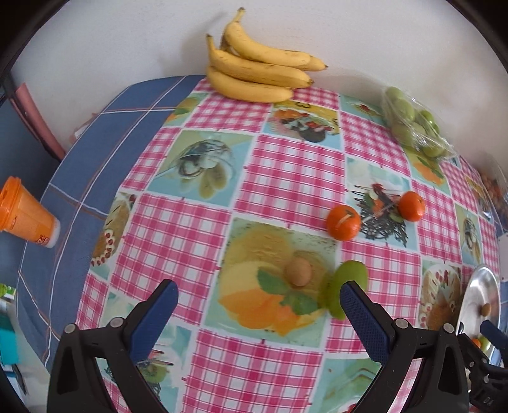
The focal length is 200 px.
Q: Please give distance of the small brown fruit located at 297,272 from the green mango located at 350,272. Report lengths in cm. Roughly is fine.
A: Approx. 5 cm
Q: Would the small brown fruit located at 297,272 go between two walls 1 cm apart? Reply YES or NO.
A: NO
